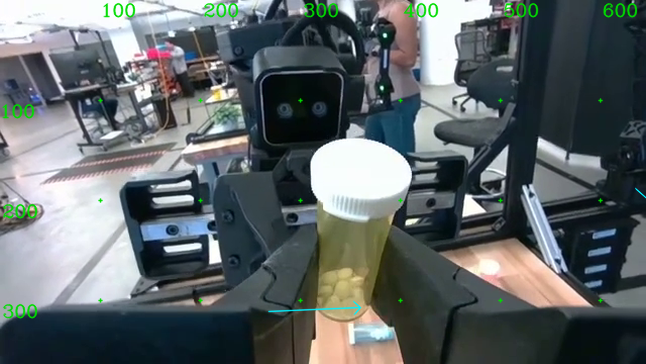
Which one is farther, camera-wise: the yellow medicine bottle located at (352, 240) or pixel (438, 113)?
pixel (438, 113)
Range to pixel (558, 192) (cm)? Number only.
229.9
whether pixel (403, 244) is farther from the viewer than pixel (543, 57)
Nope.
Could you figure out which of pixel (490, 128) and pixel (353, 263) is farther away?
pixel (490, 128)
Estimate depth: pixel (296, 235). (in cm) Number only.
9.4
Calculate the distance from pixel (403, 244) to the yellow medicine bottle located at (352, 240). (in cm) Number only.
1.4
